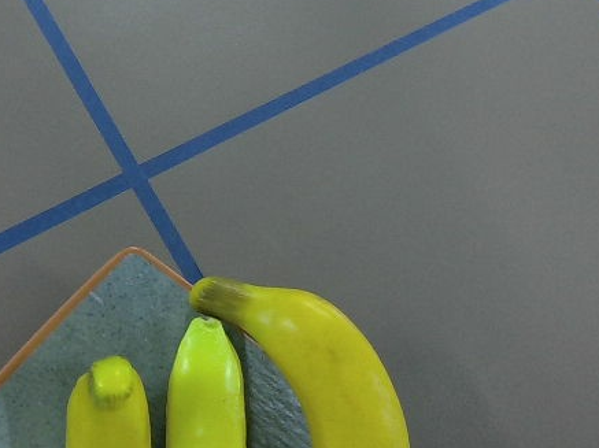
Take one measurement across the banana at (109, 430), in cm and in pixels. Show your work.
Physical size ≈ 3.2 cm
Edge pixels: (66, 430), (150, 430)
Size in the image = 150 − 66 = 84 px
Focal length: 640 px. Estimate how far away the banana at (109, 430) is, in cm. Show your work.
Distance = focal length × physical size / size in the image = 640 × 3.2 / 84 = 24.4 cm
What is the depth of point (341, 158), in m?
0.401
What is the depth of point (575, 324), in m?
0.407
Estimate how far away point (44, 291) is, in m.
0.331
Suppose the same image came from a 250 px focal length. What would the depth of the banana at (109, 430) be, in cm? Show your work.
Distance = focal length × physical size / size in the image = 250 × 3.2 / 84 = 9.5 cm
